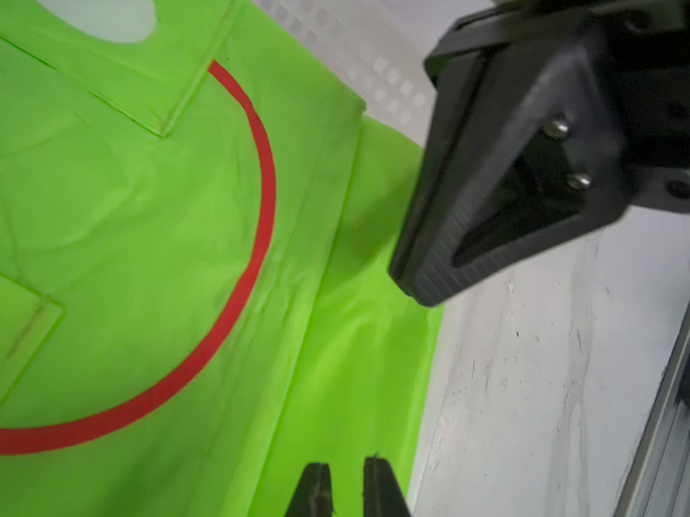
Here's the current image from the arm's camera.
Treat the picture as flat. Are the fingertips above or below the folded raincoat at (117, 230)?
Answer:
below
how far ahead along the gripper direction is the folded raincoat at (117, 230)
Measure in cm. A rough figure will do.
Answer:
8 centimeters
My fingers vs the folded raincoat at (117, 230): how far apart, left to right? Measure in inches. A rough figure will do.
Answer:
left: 3 inches
